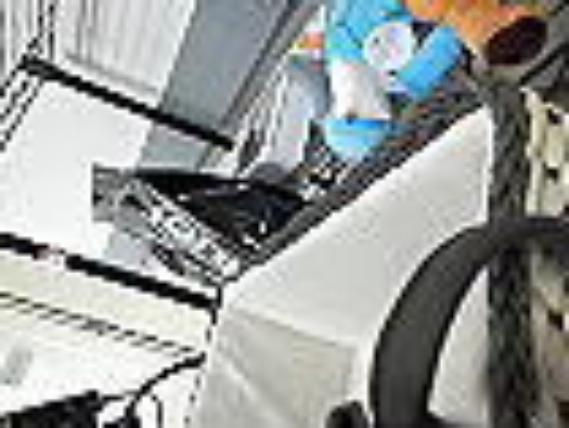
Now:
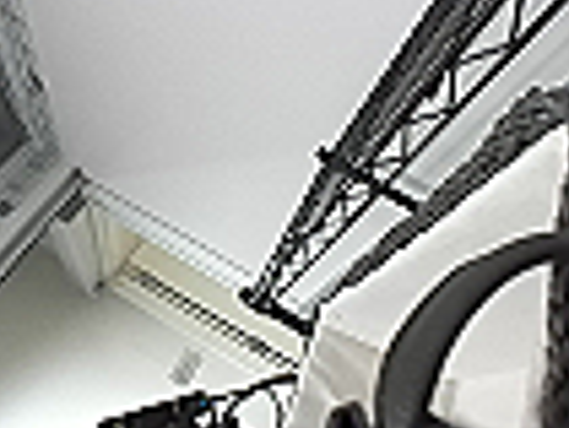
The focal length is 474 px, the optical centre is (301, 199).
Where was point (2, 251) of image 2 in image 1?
out of view
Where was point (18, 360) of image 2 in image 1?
out of view
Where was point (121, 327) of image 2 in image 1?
out of view
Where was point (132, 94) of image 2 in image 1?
out of view
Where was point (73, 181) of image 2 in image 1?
out of view
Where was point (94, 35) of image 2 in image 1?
out of view
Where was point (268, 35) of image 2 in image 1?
out of view
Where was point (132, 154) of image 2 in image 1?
out of view
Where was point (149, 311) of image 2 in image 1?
out of view
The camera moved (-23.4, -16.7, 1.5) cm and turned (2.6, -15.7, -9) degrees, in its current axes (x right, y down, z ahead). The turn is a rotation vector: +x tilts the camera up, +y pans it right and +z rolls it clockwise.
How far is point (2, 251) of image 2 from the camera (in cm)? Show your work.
Same point in image 1: out of view, so can't triangulate
Depth by eye ≈ 141.3 cm
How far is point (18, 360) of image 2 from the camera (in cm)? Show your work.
Same point in image 1: out of view, so can't triangulate
Depth by eye ≈ 251.3 cm
